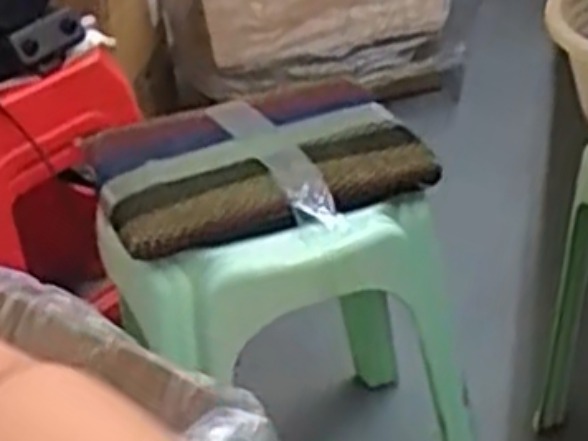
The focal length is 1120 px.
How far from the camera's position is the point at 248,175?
3.475ft

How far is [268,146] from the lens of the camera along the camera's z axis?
1097mm

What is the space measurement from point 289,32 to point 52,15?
821 mm

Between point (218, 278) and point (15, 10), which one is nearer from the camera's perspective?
point (218, 278)

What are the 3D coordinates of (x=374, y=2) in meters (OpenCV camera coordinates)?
(0.146, -0.397, 2.038)

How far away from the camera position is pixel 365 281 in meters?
0.99

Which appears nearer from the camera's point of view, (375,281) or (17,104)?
(375,281)

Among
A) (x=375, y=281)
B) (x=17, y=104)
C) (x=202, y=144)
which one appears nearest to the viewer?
(x=375, y=281)

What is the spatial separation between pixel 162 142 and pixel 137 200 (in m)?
0.11

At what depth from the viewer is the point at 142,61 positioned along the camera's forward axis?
2222 mm

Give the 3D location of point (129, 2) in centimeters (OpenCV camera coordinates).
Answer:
(-32.8, -43.6, 225.7)

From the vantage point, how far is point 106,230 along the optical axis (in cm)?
108.6

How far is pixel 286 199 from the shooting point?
1032mm

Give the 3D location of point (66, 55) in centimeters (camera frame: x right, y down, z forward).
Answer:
(-27.1, -19.7, 135.2)

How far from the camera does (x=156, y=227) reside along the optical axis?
3.326 feet

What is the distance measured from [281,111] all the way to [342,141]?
106 millimetres

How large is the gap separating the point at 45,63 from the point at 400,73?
1003 millimetres

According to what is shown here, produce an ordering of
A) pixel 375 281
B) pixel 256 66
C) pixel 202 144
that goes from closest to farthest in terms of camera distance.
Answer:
pixel 375 281, pixel 202 144, pixel 256 66

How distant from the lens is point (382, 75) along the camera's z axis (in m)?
2.19

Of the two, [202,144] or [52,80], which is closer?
[202,144]

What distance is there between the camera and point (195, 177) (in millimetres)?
1081

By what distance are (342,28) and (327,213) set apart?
1095mm

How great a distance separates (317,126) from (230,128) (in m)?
0.10
